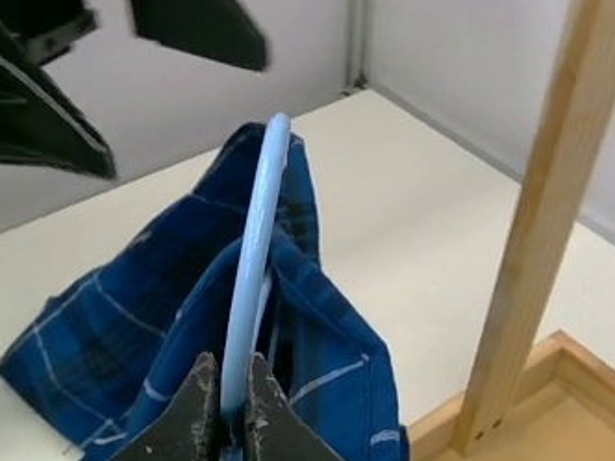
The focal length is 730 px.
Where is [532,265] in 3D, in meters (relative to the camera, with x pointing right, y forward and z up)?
(0.145, 0.483, -0.023)

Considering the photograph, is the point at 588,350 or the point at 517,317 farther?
the point at 588,350

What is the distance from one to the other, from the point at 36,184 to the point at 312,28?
0.45 meters

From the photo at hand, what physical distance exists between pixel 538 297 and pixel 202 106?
636mm

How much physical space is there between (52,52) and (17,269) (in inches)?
21.42

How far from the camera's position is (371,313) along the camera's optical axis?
759 mm

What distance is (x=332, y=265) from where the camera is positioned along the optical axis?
2.666 feet

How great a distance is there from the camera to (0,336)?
0.72 metres

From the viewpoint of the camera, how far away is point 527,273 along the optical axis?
0.48 meters

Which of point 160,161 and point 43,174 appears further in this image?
point 160,161

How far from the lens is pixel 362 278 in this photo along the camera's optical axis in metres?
0.80

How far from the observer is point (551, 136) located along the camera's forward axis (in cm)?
41.4

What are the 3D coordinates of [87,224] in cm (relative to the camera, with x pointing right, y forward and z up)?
(-26.5, 86.1, 0.7)

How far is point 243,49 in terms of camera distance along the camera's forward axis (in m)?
0.31

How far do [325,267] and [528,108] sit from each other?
335 millimetres

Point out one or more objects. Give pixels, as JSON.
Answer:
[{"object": "hanger", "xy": [254, 263]}]

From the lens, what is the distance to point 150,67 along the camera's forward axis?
0.94m

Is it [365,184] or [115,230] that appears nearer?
[115,230]
